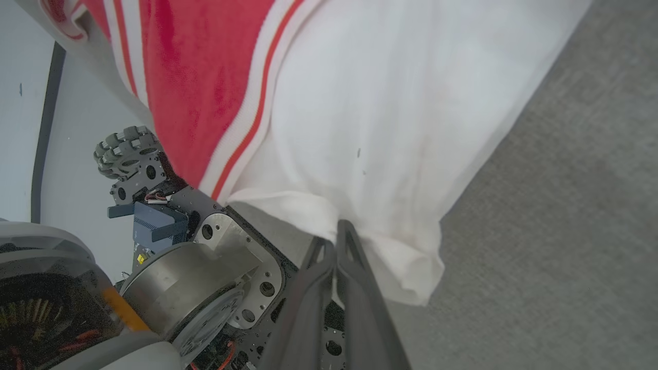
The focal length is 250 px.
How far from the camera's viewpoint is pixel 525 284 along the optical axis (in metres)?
0.10

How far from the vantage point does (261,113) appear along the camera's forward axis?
0.12 meters

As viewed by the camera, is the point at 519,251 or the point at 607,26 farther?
the point at 519,251

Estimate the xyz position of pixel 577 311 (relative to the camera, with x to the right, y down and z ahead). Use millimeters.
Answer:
(92, 47, 91)

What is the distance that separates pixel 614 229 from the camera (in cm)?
8.0

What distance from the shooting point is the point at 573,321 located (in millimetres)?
93

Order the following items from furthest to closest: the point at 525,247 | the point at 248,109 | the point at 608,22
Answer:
the point at 248,109, the point at 525,247, the point at 608,22

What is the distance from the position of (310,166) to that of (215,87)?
0.06 m

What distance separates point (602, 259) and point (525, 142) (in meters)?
0.05

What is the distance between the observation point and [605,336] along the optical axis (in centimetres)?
9.0

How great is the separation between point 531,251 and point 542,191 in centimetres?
2.2

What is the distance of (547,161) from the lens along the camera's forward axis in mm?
83

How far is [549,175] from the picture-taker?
3.31 inches

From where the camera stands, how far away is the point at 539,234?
90mm

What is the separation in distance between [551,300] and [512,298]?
1.3 centimetres

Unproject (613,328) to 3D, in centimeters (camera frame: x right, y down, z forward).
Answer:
(10.4, 5.3, 8.8)

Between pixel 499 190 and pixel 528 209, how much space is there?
11mm

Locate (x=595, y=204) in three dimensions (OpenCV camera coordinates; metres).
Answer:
(0.087, 0.006, 0.081)

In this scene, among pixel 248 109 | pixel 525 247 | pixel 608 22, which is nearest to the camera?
pixel 608 22

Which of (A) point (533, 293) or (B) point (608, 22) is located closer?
(B) point (608, 22)

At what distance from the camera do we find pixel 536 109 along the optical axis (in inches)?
3.19

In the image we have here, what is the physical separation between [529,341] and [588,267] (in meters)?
0.04
